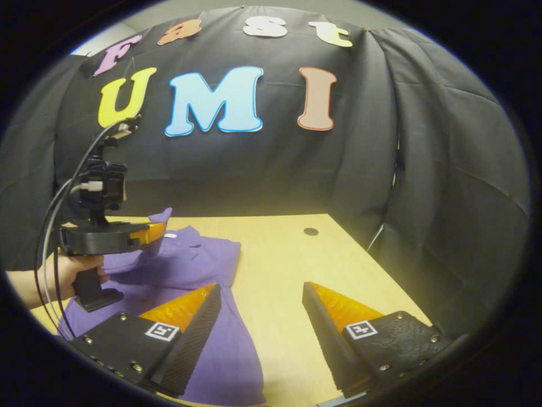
[request] So how far away from us is the spot at [353, 94] in this picture?
[reply] That's 0.543 m.
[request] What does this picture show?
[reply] A fisheye view over a light wooden table shows a purple garment, a gripper's two black and orange fingers in front, another handheld gripper on the left, and colourful letters on a black cloth backdrop.
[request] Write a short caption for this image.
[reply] Two grippers at a table with a purple garment, beneath colourful letters reading "Fast UMI".
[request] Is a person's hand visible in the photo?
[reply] Yes, at the left edge.
[request] Looking at this photo, what's the depth of the spot at [266, 205]?
[reply] 0.695 m, roughly.
[request] camera to the black cloth wall near [249, 169] distance pls
[reply] I'd say 0.618 m.
[request] Which is closer to where the photo was taken from, the spot at [388, 295] or the spot at [168, 113]?
[reply] It's the spot at [388, 295].
